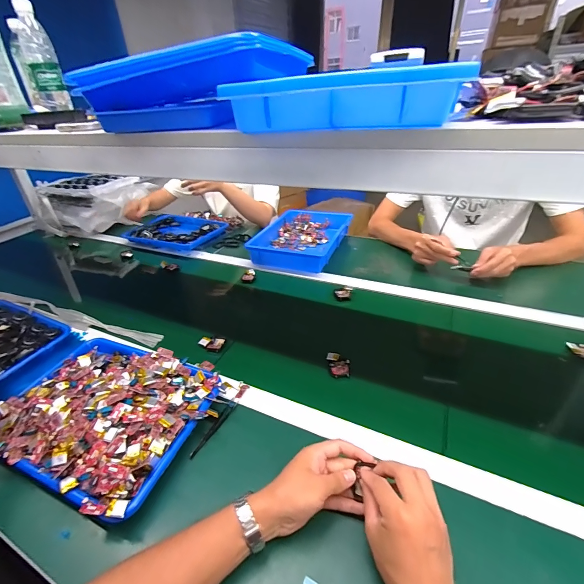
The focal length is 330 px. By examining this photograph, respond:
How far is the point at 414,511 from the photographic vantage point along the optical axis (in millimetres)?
323

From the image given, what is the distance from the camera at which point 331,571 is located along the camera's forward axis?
0.360 m

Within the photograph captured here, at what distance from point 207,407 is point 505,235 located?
39.61 inches

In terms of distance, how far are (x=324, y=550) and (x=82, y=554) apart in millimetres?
483

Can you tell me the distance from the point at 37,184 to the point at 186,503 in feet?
4.215

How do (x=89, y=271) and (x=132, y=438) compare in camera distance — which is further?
(x=89, y=271)

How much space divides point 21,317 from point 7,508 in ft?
1.288

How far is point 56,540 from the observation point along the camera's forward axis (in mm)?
530

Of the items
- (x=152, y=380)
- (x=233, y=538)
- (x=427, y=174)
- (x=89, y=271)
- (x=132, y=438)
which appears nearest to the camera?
(x=427, y=174)

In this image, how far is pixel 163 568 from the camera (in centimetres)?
30.6

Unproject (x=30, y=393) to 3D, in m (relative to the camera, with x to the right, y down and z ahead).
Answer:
(-0.434, 0.169, 0.509)

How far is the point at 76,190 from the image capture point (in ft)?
3.756

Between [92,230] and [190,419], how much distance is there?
99.5 centimetres

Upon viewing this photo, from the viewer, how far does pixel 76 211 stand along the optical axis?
114.5 cm

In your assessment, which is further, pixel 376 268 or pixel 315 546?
pixel 376 268

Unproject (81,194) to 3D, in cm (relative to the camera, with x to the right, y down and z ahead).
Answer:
(-78.2, -36.0, 115.2)

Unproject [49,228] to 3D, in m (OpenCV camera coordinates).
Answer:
(-0.930, -0.242, 1.183)

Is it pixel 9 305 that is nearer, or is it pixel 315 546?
pixel 315 546

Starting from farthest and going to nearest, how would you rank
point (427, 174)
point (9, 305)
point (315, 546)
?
point (9, 305) > point (315, 546) > point (427, 174)

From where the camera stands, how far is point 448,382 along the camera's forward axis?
1.153 m

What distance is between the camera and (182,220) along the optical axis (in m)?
1.212

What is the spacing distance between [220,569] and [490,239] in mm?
1064

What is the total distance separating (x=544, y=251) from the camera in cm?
85.8
